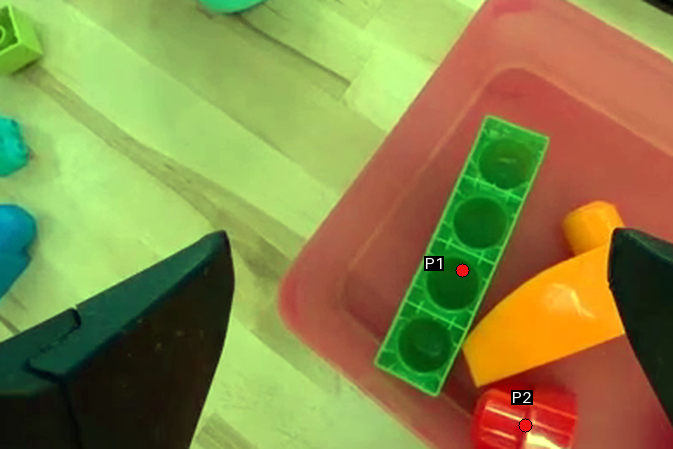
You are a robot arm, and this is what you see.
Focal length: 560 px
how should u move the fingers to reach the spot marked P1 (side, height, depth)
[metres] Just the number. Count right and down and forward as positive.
0.026, 0.079, 0.130
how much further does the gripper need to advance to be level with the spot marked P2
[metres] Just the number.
0.070
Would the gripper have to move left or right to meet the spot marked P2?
right
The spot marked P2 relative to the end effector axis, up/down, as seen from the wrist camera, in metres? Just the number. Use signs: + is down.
0.112
